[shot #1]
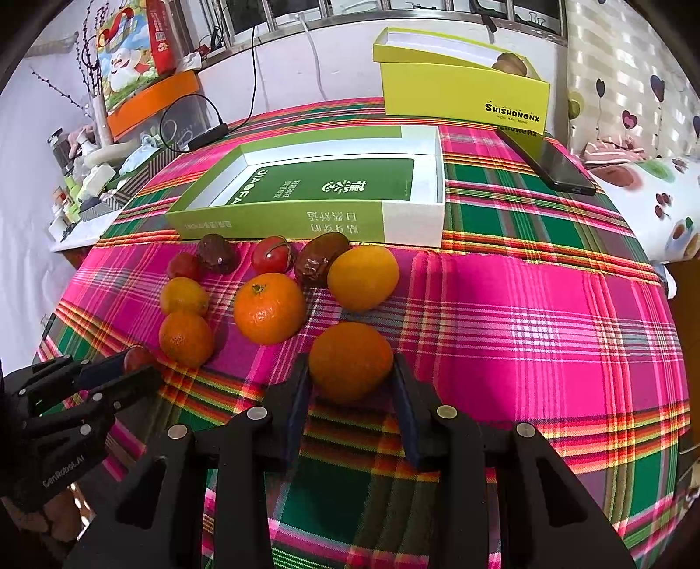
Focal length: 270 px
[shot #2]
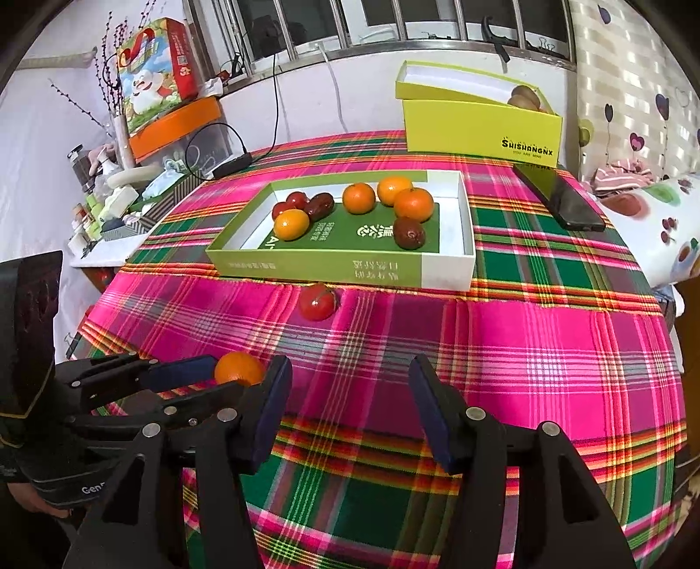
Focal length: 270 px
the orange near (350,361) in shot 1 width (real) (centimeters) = 3
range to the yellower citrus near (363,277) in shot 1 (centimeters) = 13
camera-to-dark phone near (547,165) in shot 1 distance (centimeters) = 21
